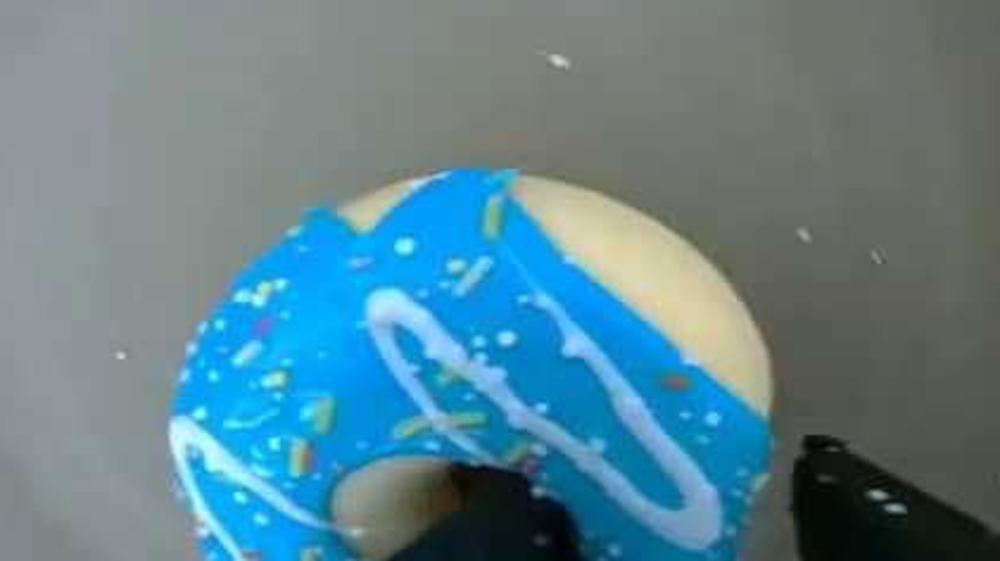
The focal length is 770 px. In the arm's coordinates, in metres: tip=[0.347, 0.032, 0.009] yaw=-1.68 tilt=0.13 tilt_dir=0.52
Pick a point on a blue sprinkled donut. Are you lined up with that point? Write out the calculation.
Blue sprinkled donut: pixel (476, 417)
Going straight down, the gripper lands at: (679, 464)
Offset right in the picture ≈ -0.022 m
Offset up in the picture ≈ 0.016 m
Picture right, in the arm's axes = (cos(yaw), sin(yaw)) = (cos(-1.68), sin(-1.68)) = (-0.109, -0.994)
Picture up, in the arm's axes = (-sin(yaw), cos(yaw)) = (0.994, -0.109)
Move = offset right × picture right + offset up × picture up = -0.022 × (-0.109, -0.994) + 0.016 × (0.994, -0.109) = (0.018, 0.020) m
Target = tip + move = (0.347, 0.032) + (0.018, 0.020) = (0.365, 0.052) m
Length of the move = √(0.018² + 0.020²) = 0.027 m
Lined up (within 0.02 m)? 0.027 ≥ 0.02, so no
